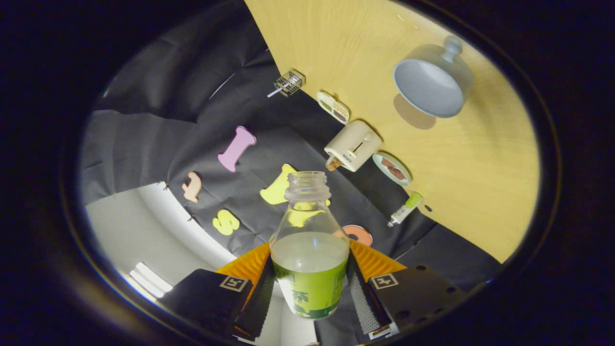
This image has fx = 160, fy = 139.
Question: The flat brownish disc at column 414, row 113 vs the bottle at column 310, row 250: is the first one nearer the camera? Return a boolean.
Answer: false

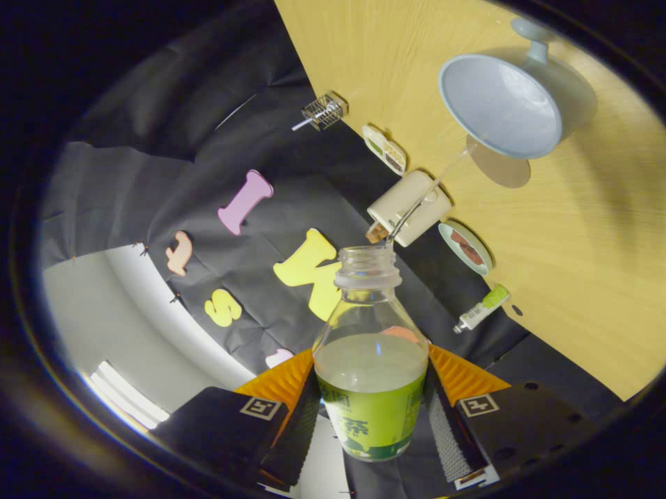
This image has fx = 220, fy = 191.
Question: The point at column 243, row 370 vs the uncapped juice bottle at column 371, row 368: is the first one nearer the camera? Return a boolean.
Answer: false

